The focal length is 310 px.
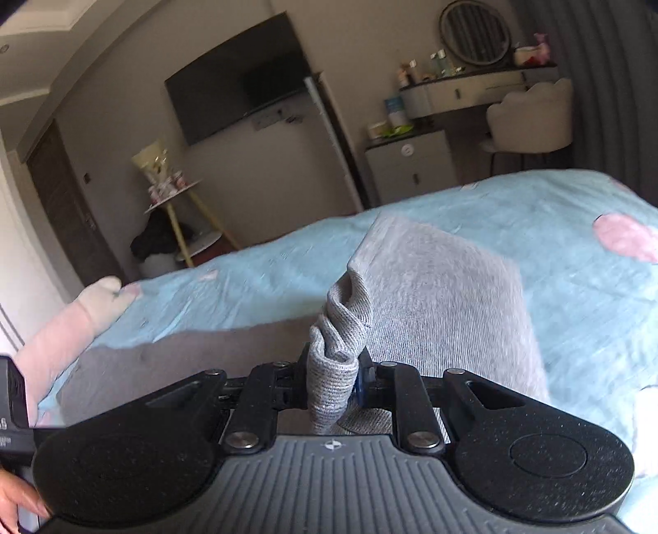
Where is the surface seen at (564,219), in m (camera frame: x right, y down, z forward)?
(0.335, -0.088, 0.352)

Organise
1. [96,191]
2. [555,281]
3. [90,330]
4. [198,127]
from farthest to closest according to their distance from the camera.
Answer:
[96,191] > [198,127] > [90,330] > [555,281]

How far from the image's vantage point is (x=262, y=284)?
1.814ft

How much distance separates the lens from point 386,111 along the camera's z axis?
1.53m

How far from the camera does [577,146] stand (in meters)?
1.04

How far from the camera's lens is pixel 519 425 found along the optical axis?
2.19 inches

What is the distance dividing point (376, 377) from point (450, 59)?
182.5cm

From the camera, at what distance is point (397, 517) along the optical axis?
0.04 meters

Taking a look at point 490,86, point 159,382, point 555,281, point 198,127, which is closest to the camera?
point 555,281

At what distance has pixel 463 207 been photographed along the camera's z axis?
500 mm

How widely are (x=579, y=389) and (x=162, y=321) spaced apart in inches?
28.56

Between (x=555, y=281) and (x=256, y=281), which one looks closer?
(x=555, y=281)

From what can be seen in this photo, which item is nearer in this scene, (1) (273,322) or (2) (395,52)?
(1) (273,322)

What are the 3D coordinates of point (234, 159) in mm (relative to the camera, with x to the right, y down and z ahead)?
(-662, -809, 1871)

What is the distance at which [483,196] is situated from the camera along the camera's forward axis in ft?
1.67

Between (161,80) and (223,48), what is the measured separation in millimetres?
562

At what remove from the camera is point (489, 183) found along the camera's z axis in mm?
548

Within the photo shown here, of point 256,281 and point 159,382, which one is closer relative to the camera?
point 159,382

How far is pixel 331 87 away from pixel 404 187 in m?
0.74

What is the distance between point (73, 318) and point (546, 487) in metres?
0.96

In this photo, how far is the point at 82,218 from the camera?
91.03 inches

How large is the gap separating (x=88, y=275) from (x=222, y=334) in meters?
3.49

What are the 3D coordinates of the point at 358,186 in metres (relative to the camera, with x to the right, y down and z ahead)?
(0.133, -0.511, 1.618)
